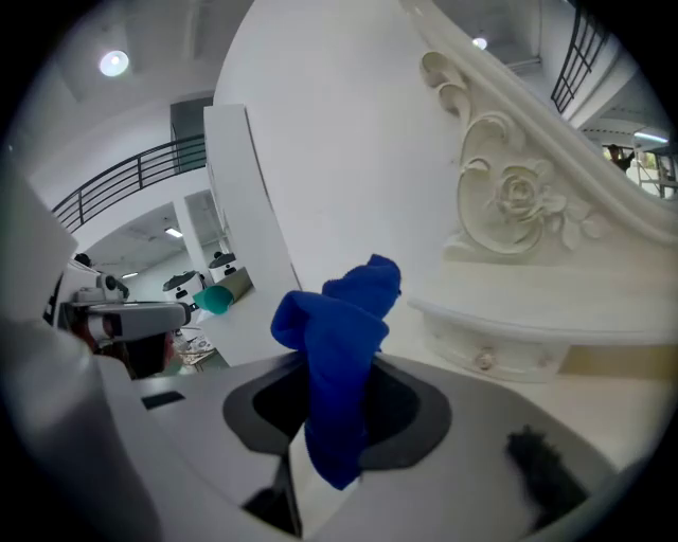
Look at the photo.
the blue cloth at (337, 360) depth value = 3.0 in.
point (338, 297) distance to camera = 3.8 in.
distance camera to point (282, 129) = 18.1 in.
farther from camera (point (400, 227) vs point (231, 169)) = Point (231, 169).
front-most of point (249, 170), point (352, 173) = Point (352, 173).
